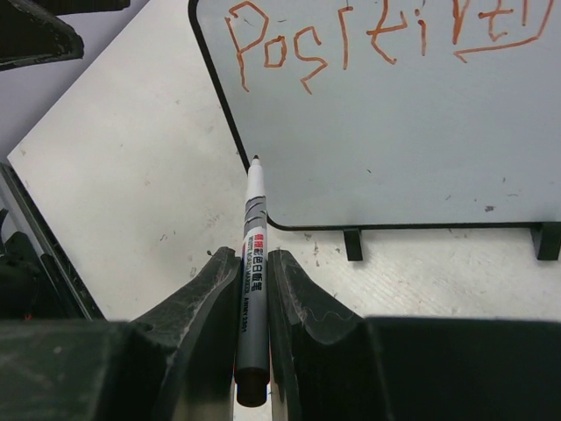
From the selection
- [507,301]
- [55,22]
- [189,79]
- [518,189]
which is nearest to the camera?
[55,22]

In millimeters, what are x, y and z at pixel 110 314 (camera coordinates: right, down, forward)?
(-190, 116, 414)

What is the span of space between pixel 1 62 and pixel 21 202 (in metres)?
0.440

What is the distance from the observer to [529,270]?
0.973ft

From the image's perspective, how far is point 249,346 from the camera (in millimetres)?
102

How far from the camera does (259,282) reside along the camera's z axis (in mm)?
124

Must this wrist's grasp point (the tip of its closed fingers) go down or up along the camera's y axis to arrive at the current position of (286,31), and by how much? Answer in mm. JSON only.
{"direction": "up", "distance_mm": 129}

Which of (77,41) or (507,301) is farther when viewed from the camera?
(507,301)

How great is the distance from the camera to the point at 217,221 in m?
0.411

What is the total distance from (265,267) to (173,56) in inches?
19.71

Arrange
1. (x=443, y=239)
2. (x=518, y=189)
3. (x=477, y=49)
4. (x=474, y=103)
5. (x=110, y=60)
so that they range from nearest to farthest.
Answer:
(x=477, y=49) < (x=474, y=103) < (x=518, y=189) < (x=443, y=239) < (x=110, y=60)

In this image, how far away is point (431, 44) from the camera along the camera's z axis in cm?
22.0

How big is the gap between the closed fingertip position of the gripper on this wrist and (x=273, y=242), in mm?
230

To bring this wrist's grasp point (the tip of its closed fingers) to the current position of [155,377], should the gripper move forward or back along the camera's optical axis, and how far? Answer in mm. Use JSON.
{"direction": "back", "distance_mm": 109}

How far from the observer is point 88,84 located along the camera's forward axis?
0.594m

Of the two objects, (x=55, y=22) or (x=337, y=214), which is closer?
(x=55, y=22)

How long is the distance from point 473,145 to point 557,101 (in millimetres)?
49

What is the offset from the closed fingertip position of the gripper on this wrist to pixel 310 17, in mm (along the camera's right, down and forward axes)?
(29, -132, 77)

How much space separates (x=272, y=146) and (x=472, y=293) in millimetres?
194

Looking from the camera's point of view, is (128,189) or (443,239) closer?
(443,239)

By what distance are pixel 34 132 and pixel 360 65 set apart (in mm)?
575

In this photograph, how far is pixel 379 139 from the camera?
27.2 cm

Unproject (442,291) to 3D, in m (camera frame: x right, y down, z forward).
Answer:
(0.130, 0.065, 0.311)

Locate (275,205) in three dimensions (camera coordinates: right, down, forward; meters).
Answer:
(-0.005, -0.004, 0.346)

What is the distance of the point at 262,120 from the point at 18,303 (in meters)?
0.366

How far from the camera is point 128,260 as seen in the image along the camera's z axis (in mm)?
434

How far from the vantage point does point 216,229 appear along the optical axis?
40.8 centimetres
